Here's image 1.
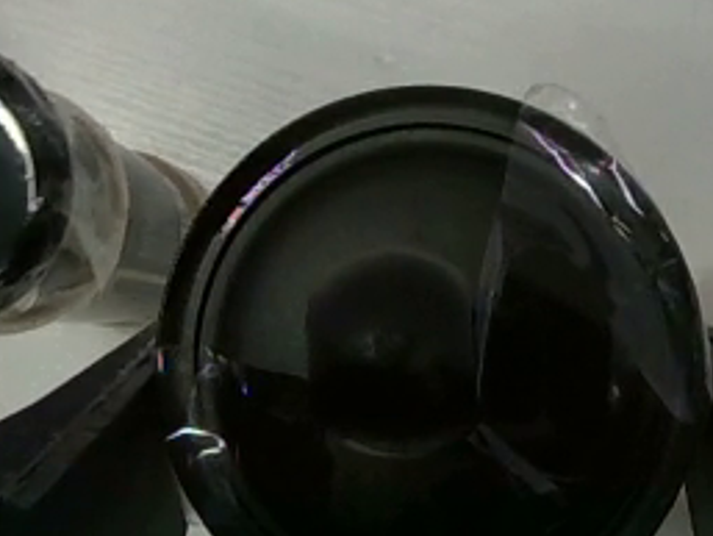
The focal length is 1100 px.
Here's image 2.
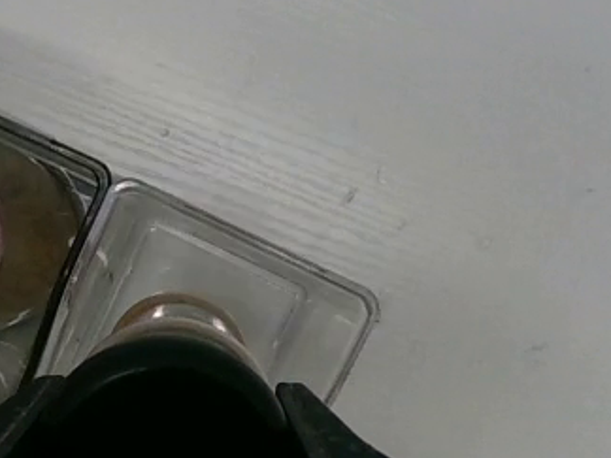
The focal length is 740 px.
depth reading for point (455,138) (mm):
273
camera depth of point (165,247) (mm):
259
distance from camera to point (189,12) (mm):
262
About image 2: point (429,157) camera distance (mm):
272
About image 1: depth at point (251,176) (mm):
122
